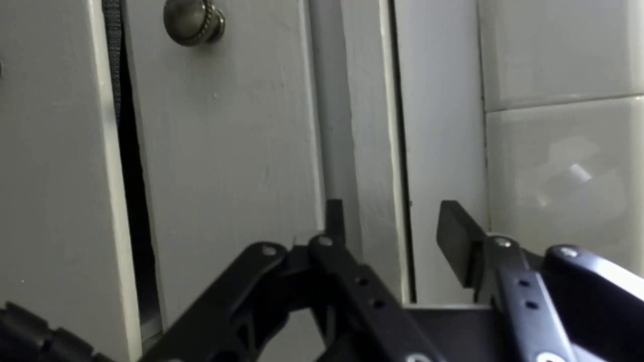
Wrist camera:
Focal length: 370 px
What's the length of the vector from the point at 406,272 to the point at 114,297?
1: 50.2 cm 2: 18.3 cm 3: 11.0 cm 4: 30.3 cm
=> 2
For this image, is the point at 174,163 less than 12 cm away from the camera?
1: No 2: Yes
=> 1
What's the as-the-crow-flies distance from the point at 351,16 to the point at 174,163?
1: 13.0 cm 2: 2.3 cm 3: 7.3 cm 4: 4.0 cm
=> 1
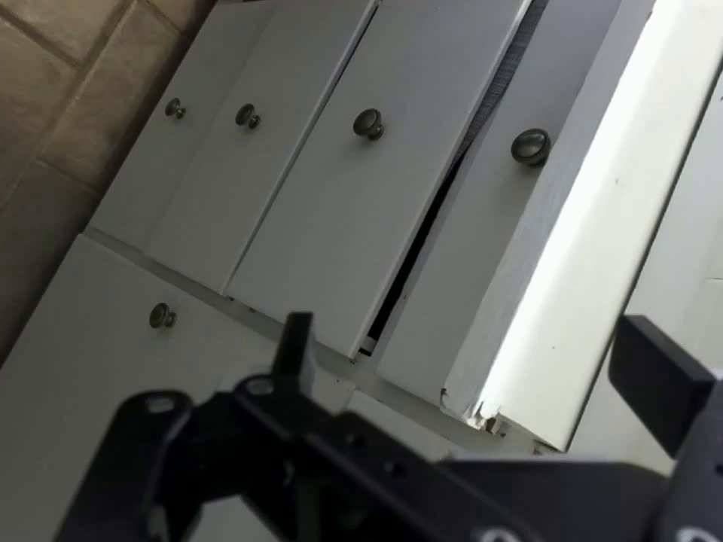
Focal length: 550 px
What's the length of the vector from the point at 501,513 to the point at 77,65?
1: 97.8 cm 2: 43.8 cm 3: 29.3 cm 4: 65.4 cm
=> 1
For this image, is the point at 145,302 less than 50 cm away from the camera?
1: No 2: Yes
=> 1
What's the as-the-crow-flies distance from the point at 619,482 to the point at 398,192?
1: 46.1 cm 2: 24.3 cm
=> 1
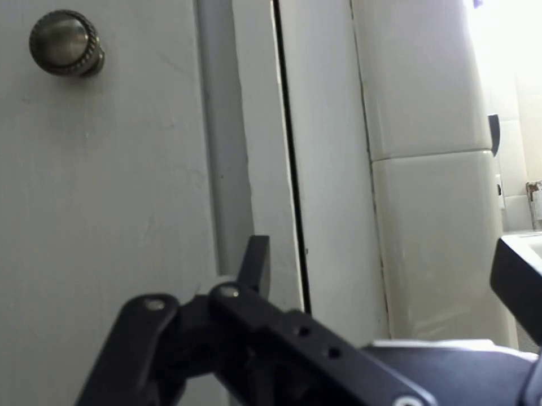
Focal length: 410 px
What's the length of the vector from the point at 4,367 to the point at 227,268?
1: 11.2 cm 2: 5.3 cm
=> 1
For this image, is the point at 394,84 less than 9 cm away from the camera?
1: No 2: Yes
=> 1
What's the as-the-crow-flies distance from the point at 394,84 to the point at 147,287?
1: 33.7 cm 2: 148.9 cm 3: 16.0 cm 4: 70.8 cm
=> 3
